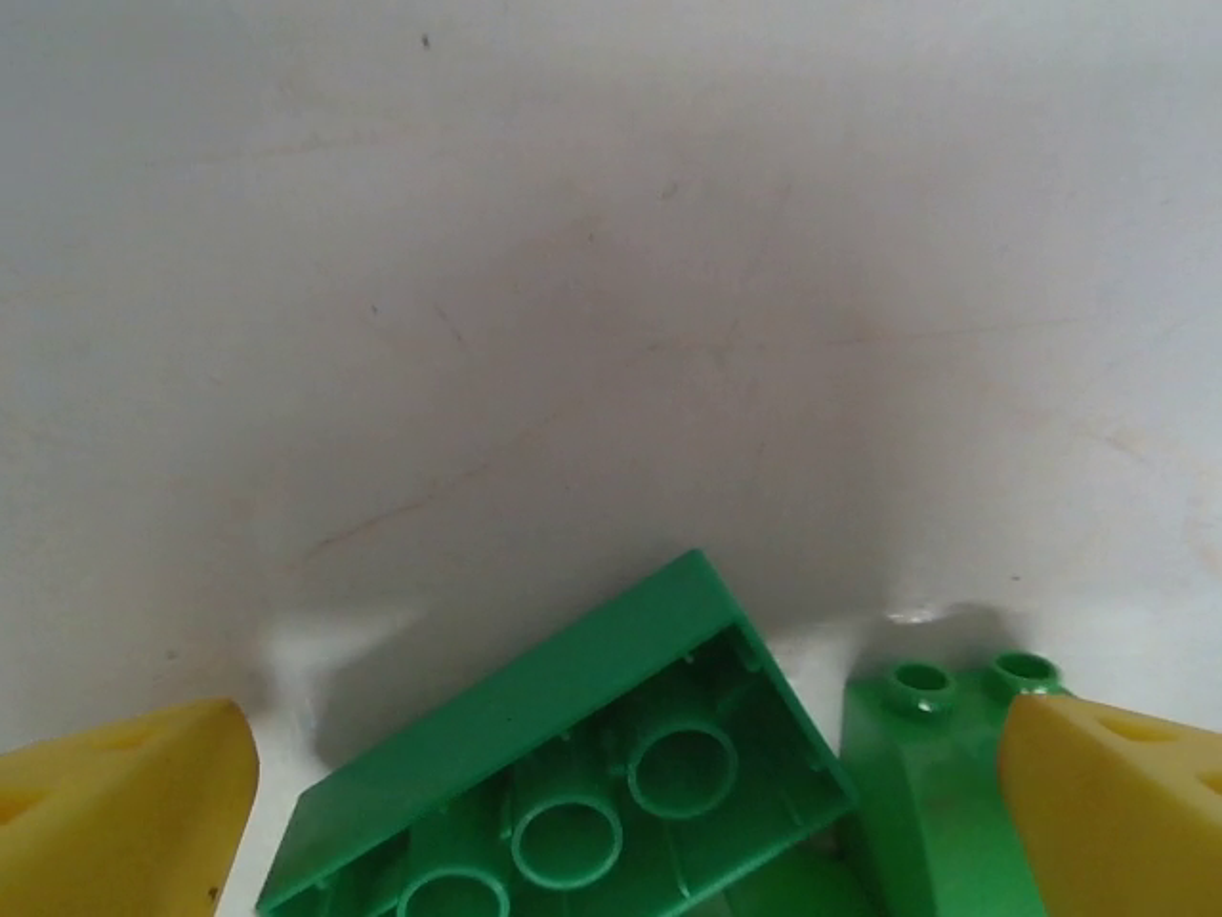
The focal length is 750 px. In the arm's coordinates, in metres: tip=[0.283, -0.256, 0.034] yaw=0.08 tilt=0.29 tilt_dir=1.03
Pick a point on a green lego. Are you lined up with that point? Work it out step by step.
Green lego: at (638, 763)
Where the gripper would land: (624, 737)
Gap right in the picture ≈ 0.001 m
Gap up in the picture ≈ 0.000 m
Picture right, in the arm's axes = (cos(yaw), sin(yaw)) = (cos(0.08), sin(0.08)) = (0.997, 0.080)
Picture up, in the arm's axes = (-sin(yaw), cos(yaw)) = (-0.080, 0.997)
Move = gap right · picture right + gap up · picture up = 0.001 · (0.997, 0.080) + 0.000 · (-0.080, 0.997) = (0.001, 0.000) m
Target = tip + move = (0.283, -0.256) + (0.001, 0.000) = (0.284, -0.256) m
Distance to move = √(0.001² + 0.000²) = 0.001 m
Lined up (within 0.02 m)? 0.001 < 0.02, so yes
